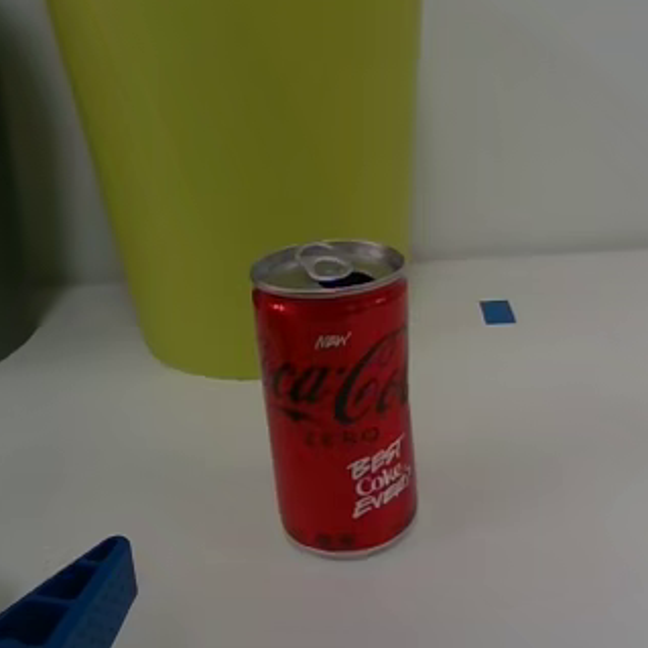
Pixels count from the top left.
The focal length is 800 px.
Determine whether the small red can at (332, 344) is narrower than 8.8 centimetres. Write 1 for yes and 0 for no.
1

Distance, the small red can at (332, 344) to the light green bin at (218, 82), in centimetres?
16.5 centimetres.

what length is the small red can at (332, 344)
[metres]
0.112 metres.

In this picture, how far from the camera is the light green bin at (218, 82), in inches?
13.8 inches.

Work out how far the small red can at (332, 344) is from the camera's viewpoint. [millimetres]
249 millimetres.

